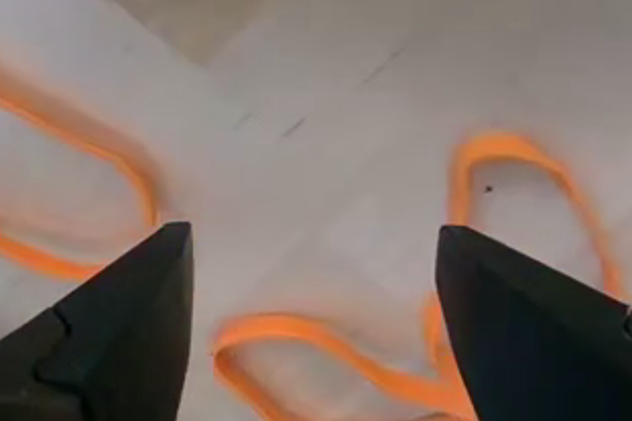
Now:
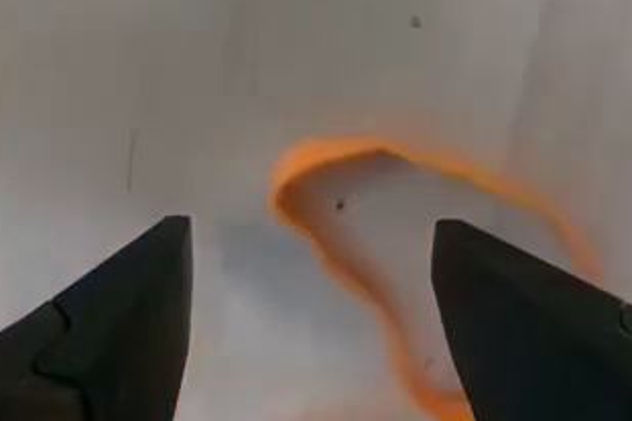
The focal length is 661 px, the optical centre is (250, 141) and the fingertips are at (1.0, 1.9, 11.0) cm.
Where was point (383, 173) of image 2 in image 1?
[531, 183]
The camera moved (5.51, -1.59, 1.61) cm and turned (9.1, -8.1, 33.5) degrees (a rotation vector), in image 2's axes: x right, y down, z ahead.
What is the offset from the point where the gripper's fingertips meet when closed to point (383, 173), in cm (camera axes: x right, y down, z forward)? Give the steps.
Same point in image 1: (531, 183)
Lens distortion: small
With the camera's turn undone = (531, 183) rotated by (-9.1, 8.1, -33.5) degrees = (650, 87)
Shift in x = 650 − 383 = 267 px
Pixels from centre = 650 − 250 = 400 px
Depth = (focal length × move right − pixels from centre × move ahead) / shift = (661 × 5.51 − 400 × 1.61) / 267 = (3642.11 − 644) / 267 = 2998.11 / 267 = 11.2 cm
Right of the camera = (x − centre x) × depth / focal length = (383 − 250) × 11.2 / 661 = 2.3 cm
Down from the camera = (y − centre y) × depth / focal length = (173 − 141) × 11.2 / 661 = 0.5 cm
Offset = (right, down, depth) − fingertips = (2.3, 0.5, 11.2) − (1.0, 1.9, 11.0) = (1.3, -1.4, 0.2) cm
If I closed now, would that point be between the fingertips? maybe
